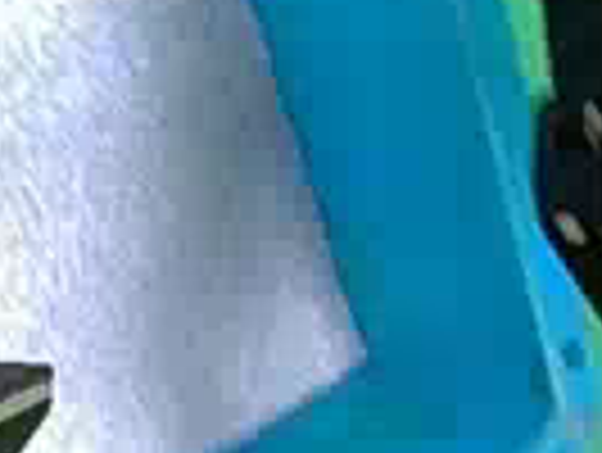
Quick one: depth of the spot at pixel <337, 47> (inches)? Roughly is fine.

~12in

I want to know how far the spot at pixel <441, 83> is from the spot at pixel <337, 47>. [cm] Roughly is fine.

~4cm

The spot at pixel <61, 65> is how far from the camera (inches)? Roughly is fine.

~12in

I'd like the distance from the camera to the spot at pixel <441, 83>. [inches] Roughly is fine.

~10in

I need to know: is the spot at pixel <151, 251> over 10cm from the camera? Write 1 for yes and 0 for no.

1

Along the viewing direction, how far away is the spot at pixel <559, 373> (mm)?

~281mm

